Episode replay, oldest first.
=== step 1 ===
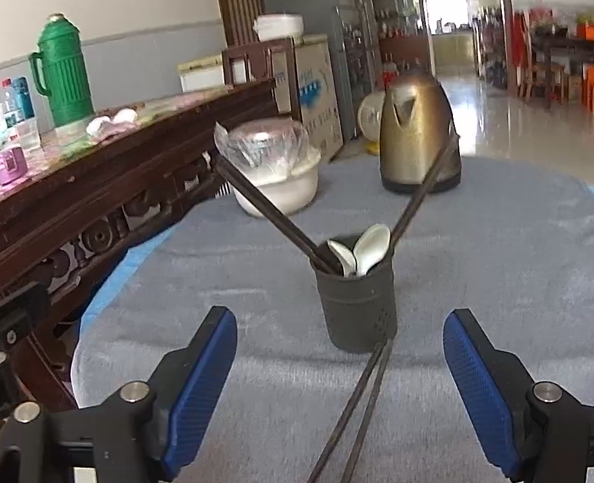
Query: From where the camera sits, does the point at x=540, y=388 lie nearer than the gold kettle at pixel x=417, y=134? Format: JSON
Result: {"value": true}
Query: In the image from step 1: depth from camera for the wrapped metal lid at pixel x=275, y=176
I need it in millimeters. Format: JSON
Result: {"value_mm": 674}
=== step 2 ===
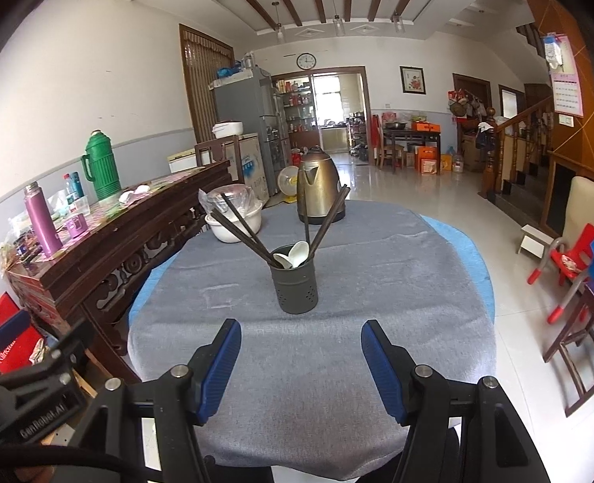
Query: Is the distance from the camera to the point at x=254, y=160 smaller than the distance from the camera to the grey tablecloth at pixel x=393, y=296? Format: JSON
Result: {"value": false}
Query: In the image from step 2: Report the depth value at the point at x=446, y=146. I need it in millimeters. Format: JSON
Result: {"value_mm": 4031}
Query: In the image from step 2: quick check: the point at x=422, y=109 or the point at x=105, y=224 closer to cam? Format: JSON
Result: {"value": "point at x=105, y=224"}
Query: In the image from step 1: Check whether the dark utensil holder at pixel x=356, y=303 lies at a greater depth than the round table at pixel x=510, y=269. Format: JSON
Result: {"value": false}
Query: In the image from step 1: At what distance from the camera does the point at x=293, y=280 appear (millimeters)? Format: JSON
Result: {"value_mm": 545}
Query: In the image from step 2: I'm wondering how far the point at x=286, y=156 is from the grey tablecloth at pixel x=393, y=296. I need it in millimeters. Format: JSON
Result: {"value_mm": 3697}
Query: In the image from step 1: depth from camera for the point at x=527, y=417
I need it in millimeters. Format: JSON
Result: {"value_mm": 70}
